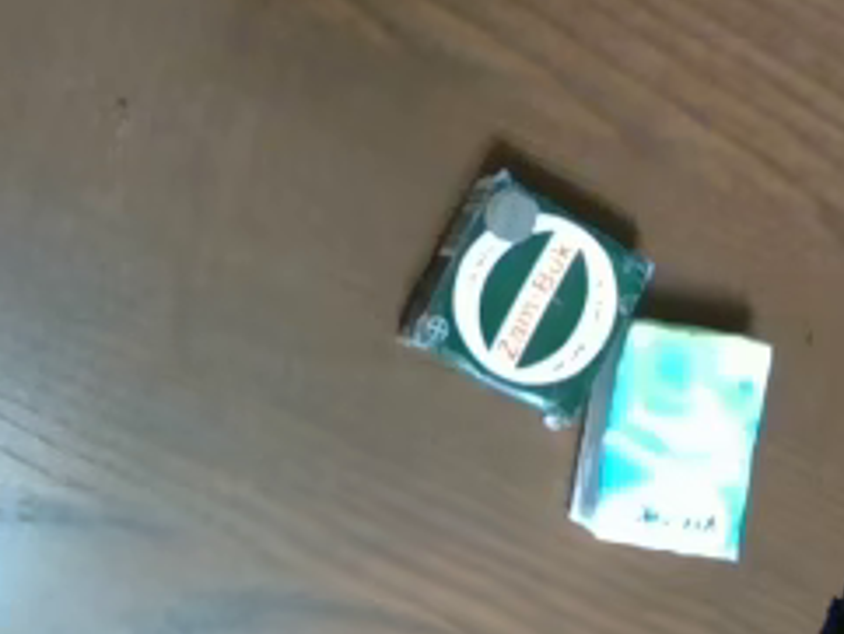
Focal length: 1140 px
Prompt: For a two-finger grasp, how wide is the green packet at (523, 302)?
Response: The green packet at (523, 302) measures 6cm across.

